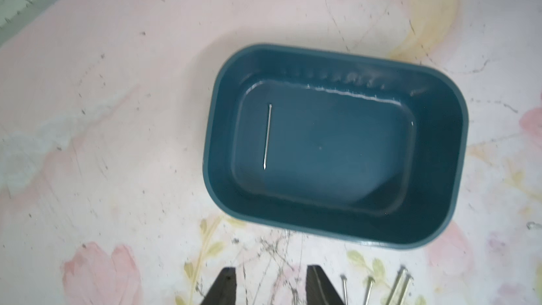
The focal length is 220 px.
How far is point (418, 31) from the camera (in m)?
0.269
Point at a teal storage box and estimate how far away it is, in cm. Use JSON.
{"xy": [221, 139], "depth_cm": 24.2}
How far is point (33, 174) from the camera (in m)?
0.300
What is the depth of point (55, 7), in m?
0.298
